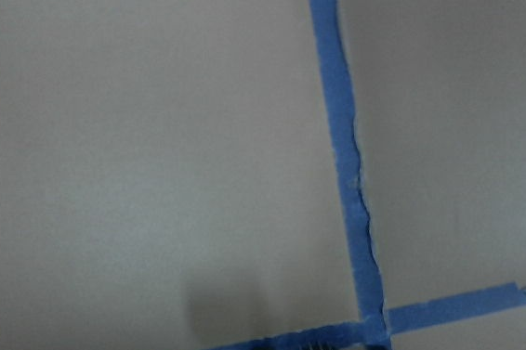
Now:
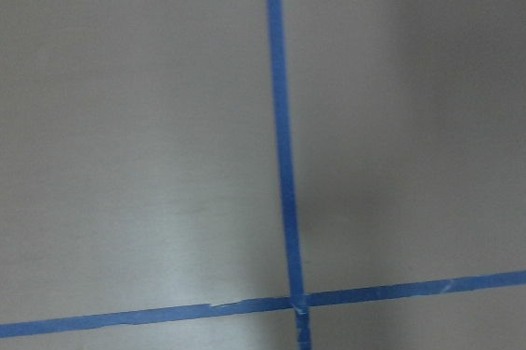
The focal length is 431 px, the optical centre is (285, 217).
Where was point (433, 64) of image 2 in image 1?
out of view
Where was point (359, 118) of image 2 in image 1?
out of view
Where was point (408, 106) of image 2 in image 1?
out of view
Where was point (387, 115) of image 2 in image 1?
out of view
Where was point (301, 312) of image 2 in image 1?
out of view
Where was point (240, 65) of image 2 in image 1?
out of view
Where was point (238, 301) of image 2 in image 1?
out of view
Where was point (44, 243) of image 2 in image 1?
out of view
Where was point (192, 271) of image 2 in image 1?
out of view
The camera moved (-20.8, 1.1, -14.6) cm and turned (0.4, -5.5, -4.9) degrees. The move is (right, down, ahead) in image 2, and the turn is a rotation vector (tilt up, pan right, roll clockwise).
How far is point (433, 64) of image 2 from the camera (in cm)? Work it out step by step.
Same point in image 1: out of view, so can't triangulate
Depth by eye ≈ 28.5 cm
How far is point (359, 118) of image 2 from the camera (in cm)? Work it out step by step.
Same point in image 1: out of view, so can't triangulate
Depth by eye ≈ 29.0 cm
